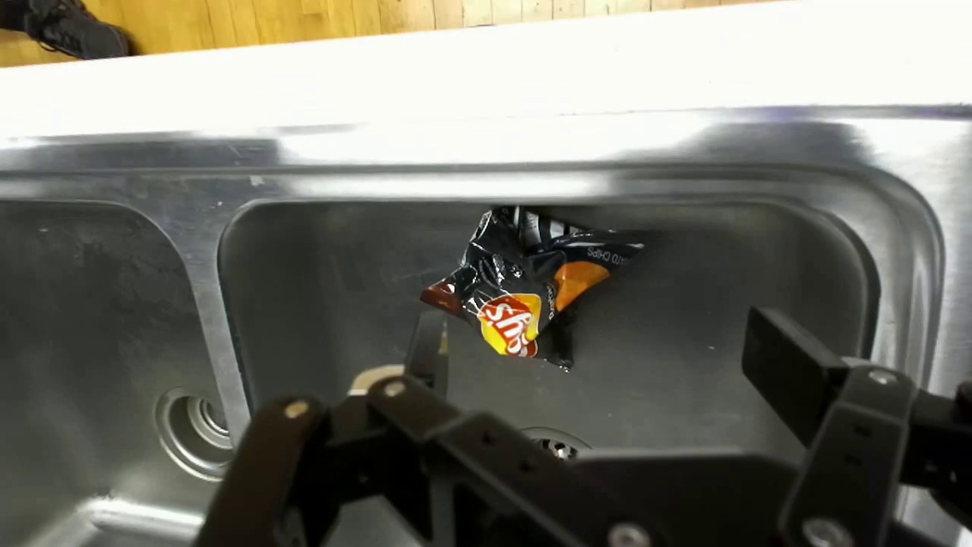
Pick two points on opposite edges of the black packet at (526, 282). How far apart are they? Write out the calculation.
Physical span ≈ 11.0 cm
Opposite edges: (487, 344), (565, 221)
Span in pixels = √((565 - 487)² + (344 - 221)²) = 146 px
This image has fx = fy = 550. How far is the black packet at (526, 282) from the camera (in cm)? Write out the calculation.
Depth = focal length × physical span / span in pixels = 550 × 11.0 / 146 = 41.4 cm
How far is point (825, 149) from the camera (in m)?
0.228
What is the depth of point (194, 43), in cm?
132.2
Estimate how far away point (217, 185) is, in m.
0.322
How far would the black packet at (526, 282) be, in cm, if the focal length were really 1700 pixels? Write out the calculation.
Depth = focal length × physical span / span in pixels = 1700 × 11.0 / 146 = 128.1 cm
